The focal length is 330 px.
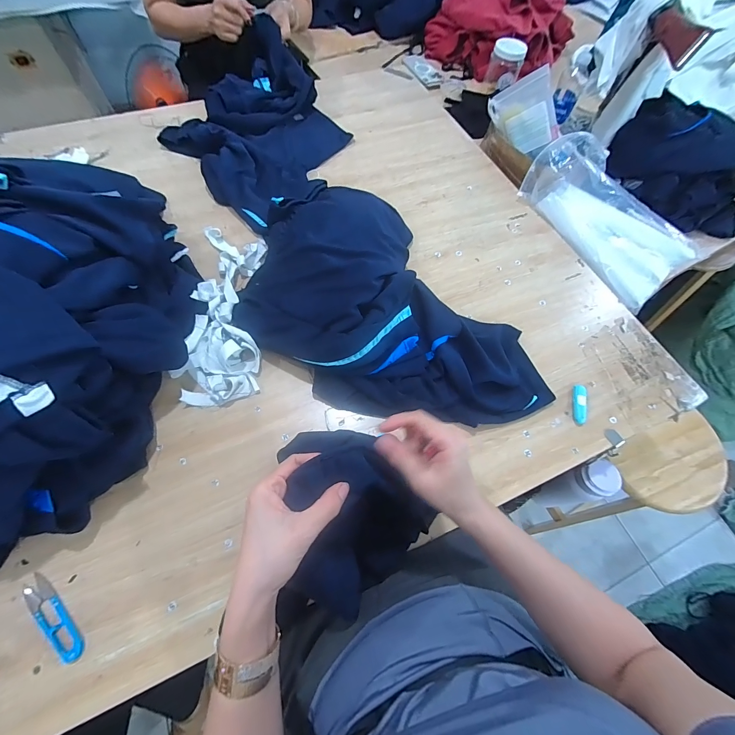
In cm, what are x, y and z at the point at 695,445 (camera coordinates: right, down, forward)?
(72.5, 17.2, 72.5)

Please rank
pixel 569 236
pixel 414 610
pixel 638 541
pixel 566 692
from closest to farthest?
pixel 566 692, pixel 414 610, pixel 569 236, pixel 638 541

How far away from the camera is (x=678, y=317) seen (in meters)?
1.166

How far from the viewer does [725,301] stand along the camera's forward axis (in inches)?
42.15

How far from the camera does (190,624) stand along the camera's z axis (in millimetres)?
416

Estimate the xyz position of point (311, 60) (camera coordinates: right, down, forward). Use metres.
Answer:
(-0.180, -0.979, 1.047)

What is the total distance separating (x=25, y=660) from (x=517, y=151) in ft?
3.911

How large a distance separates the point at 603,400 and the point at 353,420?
0.424 m

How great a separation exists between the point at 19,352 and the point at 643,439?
3.464 ft

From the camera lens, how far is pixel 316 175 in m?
0.774

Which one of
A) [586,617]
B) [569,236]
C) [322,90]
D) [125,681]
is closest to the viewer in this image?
[586,617]

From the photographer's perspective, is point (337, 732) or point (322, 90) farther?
point (322, 90)

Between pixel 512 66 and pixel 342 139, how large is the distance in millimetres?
574

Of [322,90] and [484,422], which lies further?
[322,90]

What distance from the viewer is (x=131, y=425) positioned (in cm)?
46.7

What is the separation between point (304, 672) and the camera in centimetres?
37.6

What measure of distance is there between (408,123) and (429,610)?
1.021m

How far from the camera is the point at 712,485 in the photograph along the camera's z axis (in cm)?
67.8

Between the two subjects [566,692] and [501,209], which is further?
[501,209]

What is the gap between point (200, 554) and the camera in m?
0.450

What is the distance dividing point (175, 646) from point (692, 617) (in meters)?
1.460

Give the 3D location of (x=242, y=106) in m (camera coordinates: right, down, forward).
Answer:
(-0.290, -0.608, 0.765)

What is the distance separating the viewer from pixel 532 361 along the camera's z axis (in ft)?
1.918
